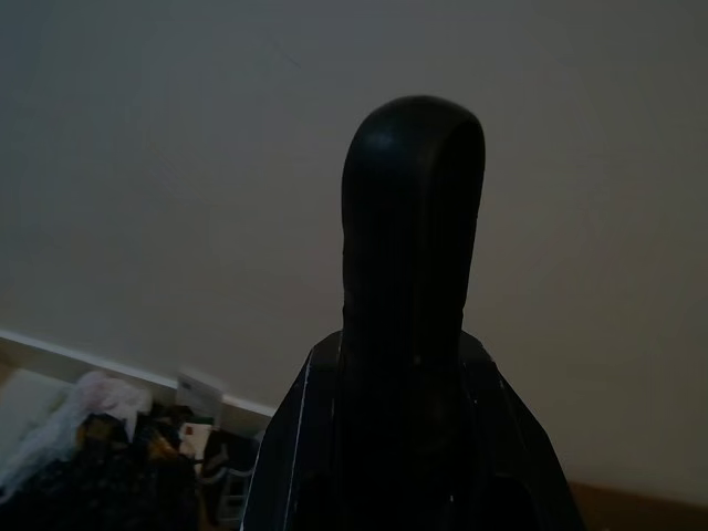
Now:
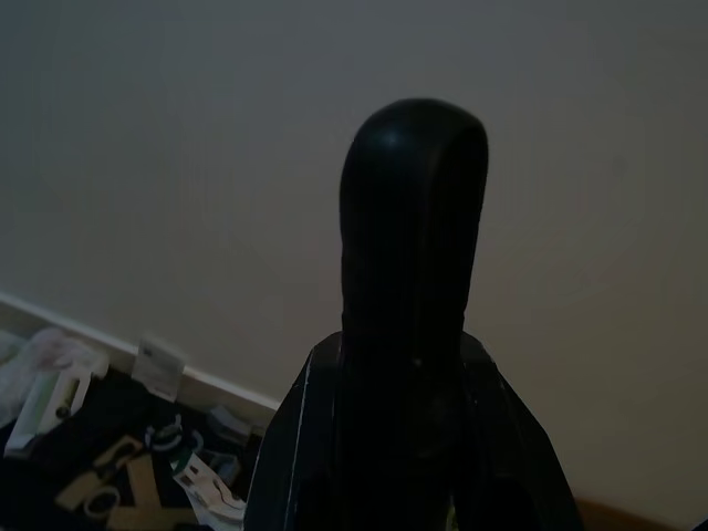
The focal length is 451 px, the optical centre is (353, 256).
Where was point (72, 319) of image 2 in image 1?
[113, 360]
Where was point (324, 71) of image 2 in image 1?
[316, 89]
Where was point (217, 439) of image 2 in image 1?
hidden
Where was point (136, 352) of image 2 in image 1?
[176, 386]
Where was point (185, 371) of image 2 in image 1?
[224, 399]
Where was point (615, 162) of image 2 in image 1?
[636, 139]
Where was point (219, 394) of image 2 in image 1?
[260, 419]
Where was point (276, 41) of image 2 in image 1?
[263, 67]
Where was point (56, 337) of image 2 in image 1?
[100, 380]
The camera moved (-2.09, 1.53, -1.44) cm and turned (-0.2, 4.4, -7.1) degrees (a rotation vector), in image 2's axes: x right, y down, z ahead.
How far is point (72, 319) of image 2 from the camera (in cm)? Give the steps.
In image 1: (113, 360)
Lens distortion: small
With the camera's turn undone = (113, 360) rotated by (0.2, -4.4, 7.1) degrees = (55, 329)
Disparity in x = 55 - 72 = -17 px
Pixels from centre = 55 - 353 = -298 px
Depth = (focal length * move right - pixels from centre * move ahead) / disparity = (451 * (-2.09) - (-298) * (-1.44)) / (-17) = (-942.59 - 429.12) / (-17) = -1371.71 / (-17) = 80.7 cm
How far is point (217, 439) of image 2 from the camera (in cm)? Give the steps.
In image 1: hidden, so can't triangulate
Estimated depth ≈ 74.3 cm
